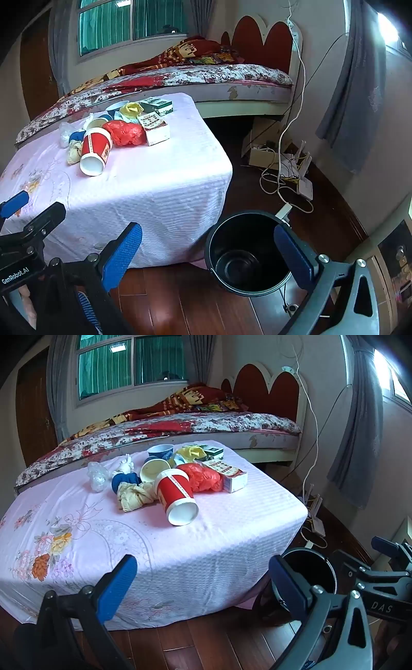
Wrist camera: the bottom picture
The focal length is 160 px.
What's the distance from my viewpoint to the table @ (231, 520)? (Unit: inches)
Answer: 10.4 inches
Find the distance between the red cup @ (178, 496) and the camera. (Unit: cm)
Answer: 23.1 centimeters
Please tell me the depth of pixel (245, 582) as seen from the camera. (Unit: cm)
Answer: 36.1 centimeters
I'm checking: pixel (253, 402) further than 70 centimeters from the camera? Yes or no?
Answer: yes
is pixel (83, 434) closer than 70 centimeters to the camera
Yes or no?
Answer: no
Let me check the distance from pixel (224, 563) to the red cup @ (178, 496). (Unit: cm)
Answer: 13.7 centimeters
